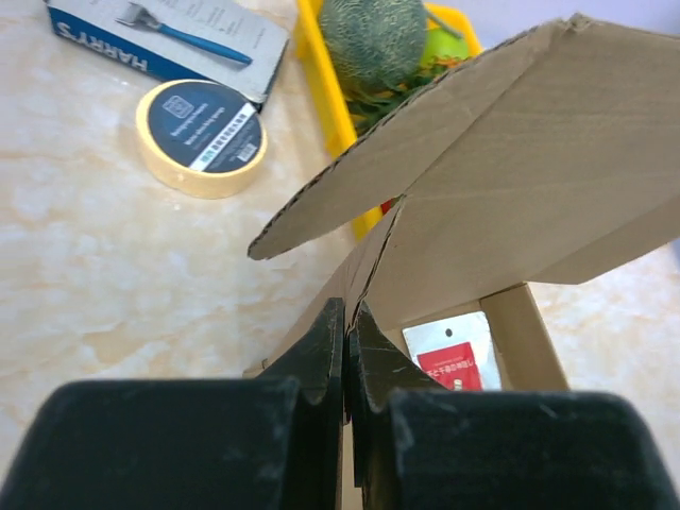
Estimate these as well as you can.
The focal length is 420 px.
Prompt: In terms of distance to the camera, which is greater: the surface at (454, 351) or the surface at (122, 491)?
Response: surface at (454, 351)

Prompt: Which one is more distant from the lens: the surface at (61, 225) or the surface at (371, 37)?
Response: surface at (371, 37)

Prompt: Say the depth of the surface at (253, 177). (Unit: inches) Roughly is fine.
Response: 15

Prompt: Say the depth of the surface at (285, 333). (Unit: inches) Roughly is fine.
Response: 14

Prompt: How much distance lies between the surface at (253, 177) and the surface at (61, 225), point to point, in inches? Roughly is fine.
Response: 6

